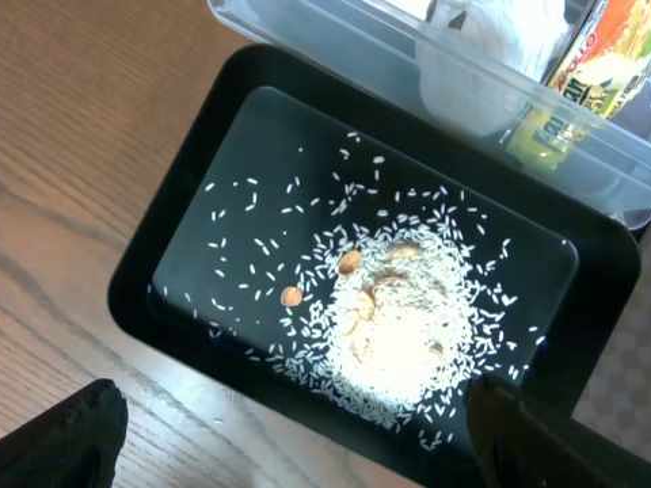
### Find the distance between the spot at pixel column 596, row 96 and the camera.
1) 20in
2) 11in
2

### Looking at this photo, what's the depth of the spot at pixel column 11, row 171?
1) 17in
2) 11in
2

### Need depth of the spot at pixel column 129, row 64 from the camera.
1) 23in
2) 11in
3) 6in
2

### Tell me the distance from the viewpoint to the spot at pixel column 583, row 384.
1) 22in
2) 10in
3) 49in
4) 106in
2

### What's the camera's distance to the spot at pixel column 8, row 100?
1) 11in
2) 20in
1

